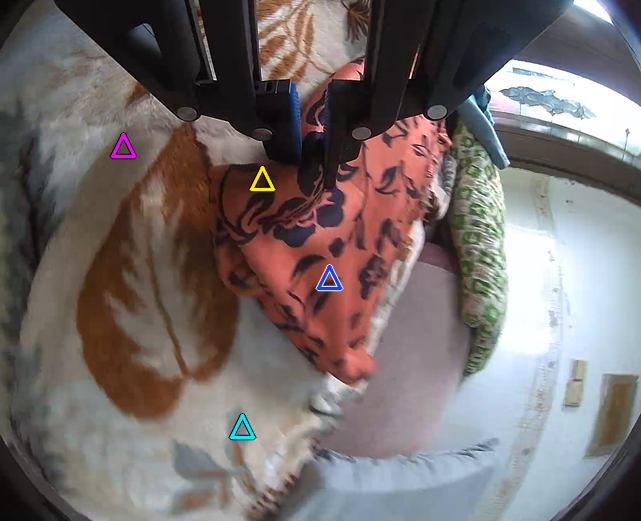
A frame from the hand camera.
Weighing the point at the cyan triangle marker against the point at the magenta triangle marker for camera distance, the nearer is the point at the magenta triangle marker.
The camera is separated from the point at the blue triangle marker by 15cm.
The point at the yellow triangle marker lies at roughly 10cm from the camera.
